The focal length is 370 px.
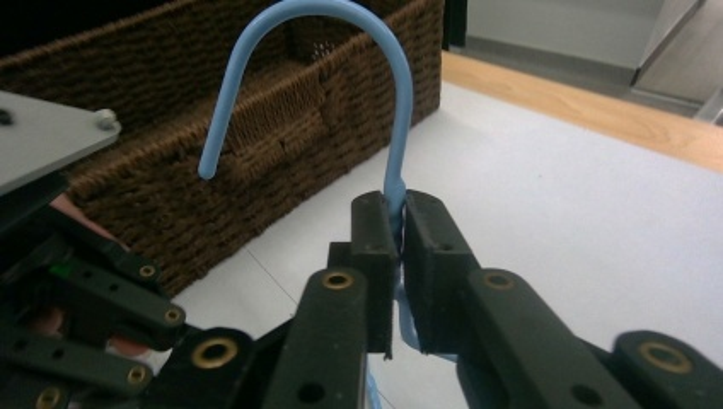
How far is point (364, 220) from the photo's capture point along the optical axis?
0.088m

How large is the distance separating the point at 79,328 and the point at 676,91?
1.872 meters

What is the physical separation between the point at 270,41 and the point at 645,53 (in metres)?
1.502

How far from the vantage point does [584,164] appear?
312 mm

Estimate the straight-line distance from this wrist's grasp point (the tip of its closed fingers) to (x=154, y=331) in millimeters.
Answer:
102

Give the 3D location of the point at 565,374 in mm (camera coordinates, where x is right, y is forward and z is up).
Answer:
(27, 48, -22)

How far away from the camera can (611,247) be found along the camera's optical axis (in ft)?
0.834

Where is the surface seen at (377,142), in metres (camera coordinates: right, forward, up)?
(0.016, 0.350, 0.058)

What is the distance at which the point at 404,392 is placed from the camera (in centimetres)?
20.9

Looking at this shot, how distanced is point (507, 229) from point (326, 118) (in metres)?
0.163

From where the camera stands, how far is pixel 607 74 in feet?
4.754

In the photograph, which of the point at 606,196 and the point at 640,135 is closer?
the point at 606,196

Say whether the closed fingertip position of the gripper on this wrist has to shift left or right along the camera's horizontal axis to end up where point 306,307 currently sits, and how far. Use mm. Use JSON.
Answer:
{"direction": "left", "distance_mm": 18}

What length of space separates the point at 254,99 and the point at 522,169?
225 millimetres

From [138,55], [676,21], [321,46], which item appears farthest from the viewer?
[676,21]

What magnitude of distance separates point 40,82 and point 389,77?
1.095ft

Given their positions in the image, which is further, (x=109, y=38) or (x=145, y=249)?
(x=109, y=38)

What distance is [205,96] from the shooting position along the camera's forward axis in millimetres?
473

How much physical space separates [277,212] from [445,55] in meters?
0.354

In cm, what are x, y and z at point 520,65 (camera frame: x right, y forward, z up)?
(70.3, 162.0, 60.8)

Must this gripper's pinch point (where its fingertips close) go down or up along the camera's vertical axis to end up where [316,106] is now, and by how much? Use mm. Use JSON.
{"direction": "up", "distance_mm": 80}

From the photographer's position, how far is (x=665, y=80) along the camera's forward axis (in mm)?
1445

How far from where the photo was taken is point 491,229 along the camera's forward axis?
279 millimetres

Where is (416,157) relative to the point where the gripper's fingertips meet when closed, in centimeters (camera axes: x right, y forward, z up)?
(4.4, 23.5, 5.0)

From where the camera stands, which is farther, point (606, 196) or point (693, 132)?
point (693, 132)

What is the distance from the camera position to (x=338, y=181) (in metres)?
0.339

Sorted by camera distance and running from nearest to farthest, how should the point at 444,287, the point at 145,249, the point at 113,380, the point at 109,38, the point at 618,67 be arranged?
1. the point at 444,287
2. the point at 113,380
3. the point at 145,249
4. the point at 109,38
5. the point at 618,67
